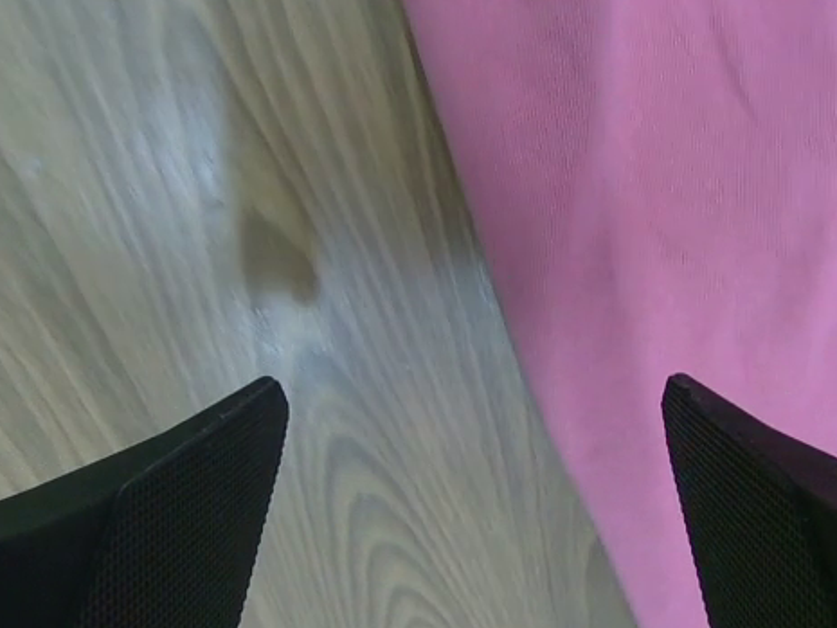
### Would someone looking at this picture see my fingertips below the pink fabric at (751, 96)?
Yes.

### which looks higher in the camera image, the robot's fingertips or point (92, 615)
In the camera image, the robot's fingertips appear higher than point (92, 615).

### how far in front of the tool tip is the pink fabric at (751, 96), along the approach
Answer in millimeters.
About 55 mm.

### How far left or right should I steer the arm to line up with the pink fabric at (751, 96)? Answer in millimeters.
Looks like 64 mm right.

